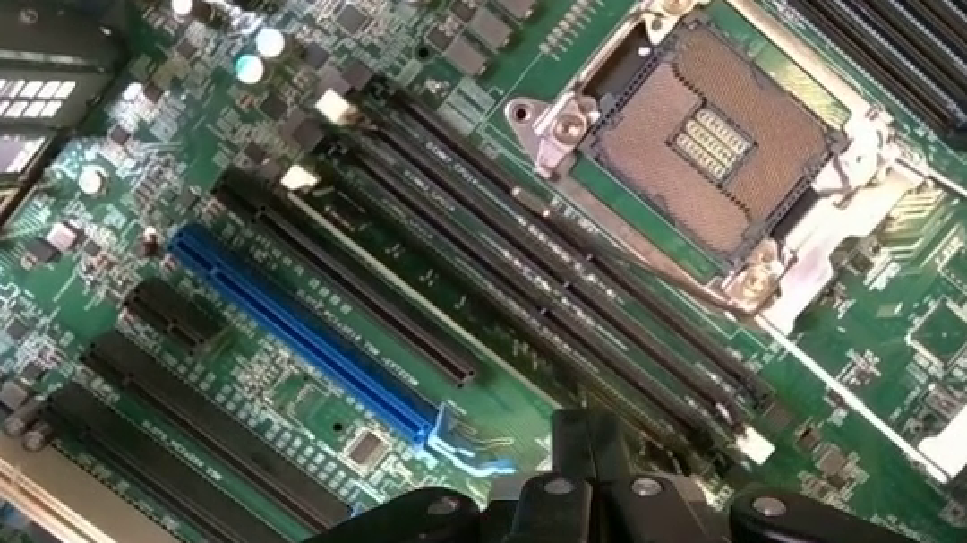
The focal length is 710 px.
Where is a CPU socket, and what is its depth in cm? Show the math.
Pixel: (713, 153)
Edge pixels: (624, 250), (801, 39)
Span in the image = sqrt((801 - 624)**2 + (250 - 39)**2) = 275 px
Actual span ~ 7.9 cm
Depth = focal length * actual span / span in the image = 710 * 7.9 / 275 = 20.4 cm
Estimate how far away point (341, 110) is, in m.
0.181
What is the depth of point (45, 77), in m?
0.172
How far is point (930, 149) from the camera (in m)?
0.204
